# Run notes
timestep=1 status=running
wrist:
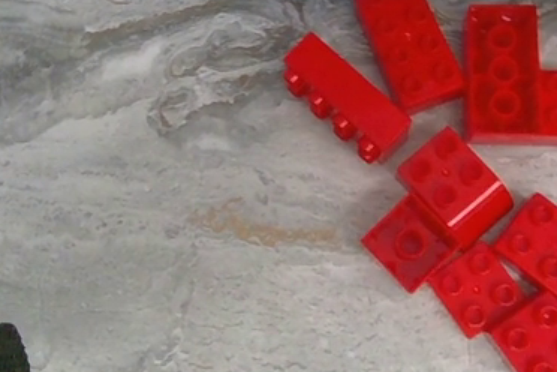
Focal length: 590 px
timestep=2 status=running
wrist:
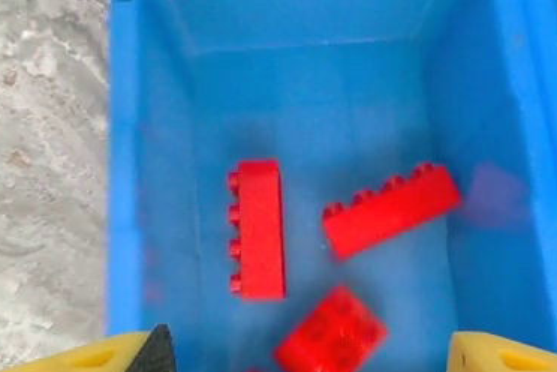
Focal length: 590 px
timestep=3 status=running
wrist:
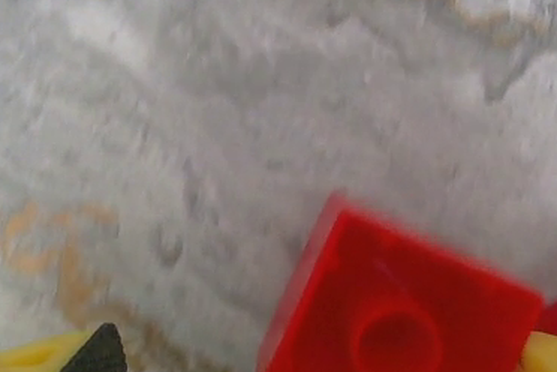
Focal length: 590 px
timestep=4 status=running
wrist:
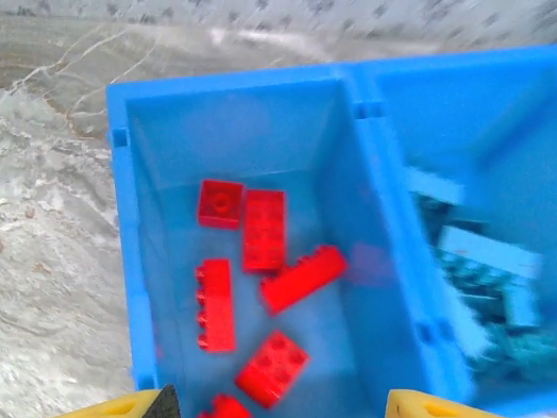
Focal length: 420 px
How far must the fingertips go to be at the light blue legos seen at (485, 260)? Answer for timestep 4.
Approximately 244 millimeters.

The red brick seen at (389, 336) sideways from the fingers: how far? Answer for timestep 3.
Right by 12 millimeters.

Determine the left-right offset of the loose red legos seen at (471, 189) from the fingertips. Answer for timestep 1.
Right by 74 millimeters.

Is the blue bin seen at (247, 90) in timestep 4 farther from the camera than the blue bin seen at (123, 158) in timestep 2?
Yes.

